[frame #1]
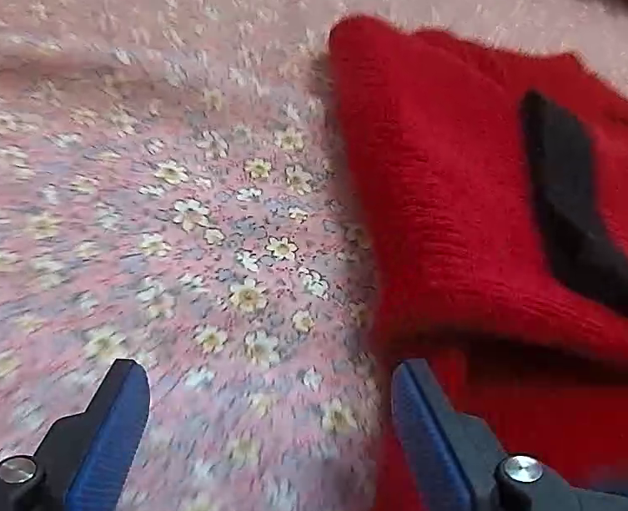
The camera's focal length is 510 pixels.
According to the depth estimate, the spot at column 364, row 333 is 16.0cm from the camera.
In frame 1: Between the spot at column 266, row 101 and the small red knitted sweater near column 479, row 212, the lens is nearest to the small red knitted sweater near column 479, row 212.
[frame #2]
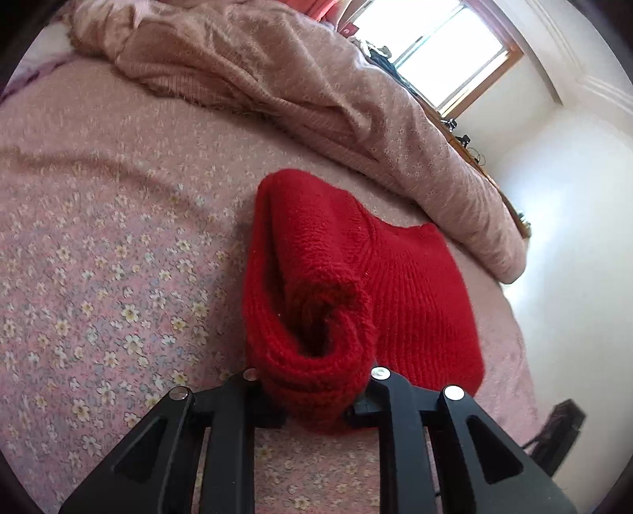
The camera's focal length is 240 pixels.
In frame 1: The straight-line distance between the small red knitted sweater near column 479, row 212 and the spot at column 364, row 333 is 5.4cm.
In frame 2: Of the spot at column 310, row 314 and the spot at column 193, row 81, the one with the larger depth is the spot at column 193, row 81.
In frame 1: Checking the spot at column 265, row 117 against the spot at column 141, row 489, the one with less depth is the spot at column 141, row 489.
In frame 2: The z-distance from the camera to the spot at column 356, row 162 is 37.5cm.
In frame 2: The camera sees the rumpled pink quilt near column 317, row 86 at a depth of 26.8cm.
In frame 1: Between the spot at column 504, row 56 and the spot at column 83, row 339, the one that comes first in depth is the spot at column 83, row 339.
